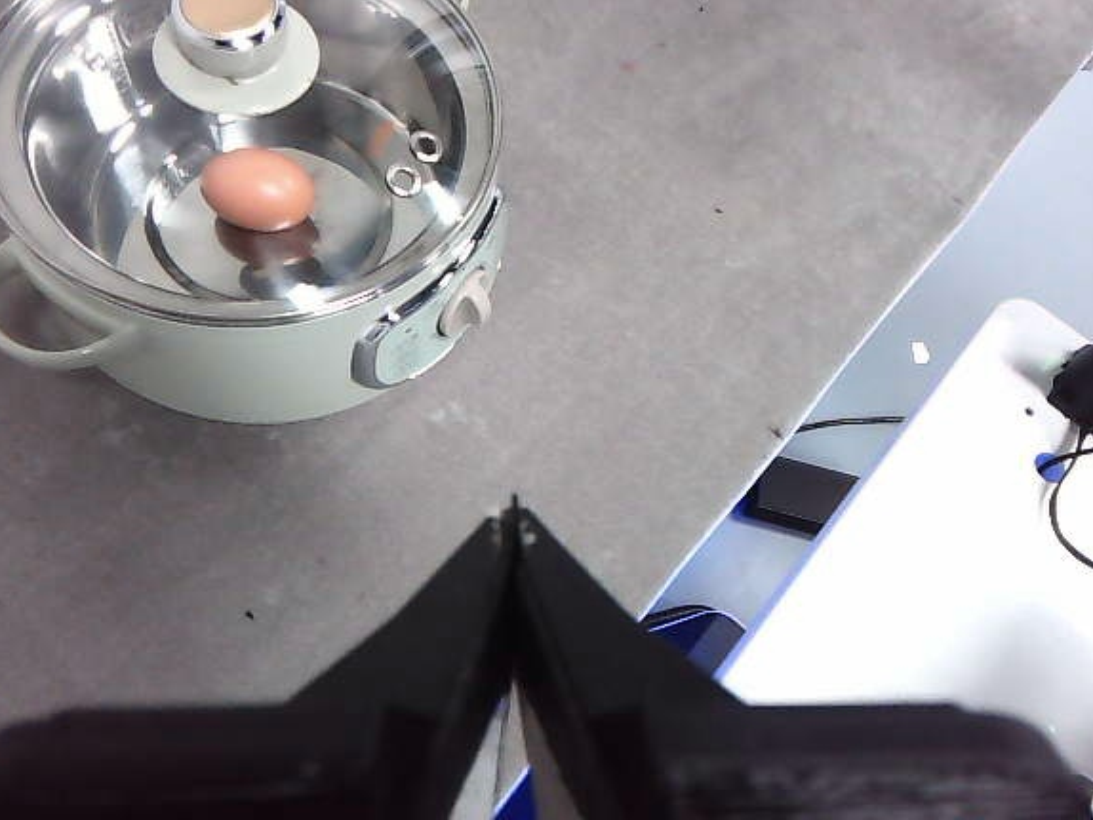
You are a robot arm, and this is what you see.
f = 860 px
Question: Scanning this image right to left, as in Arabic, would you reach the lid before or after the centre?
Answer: after

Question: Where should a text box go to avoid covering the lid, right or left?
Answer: right

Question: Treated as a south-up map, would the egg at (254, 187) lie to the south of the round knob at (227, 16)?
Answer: no

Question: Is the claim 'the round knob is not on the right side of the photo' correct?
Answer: yes

